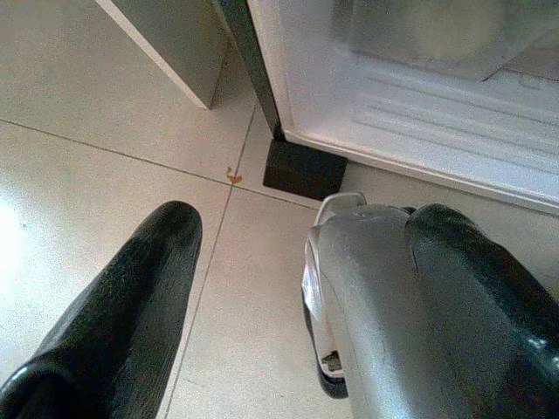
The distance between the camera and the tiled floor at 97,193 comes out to 23.0 inches.
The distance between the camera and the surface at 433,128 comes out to 17.9 inches.
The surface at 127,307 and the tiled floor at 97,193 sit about 23.4 inches from each other.
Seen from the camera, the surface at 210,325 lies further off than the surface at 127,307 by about 19.5 inches.
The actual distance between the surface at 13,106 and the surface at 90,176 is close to 7.5 inches.
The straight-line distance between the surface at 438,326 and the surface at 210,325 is 20.3 inches.
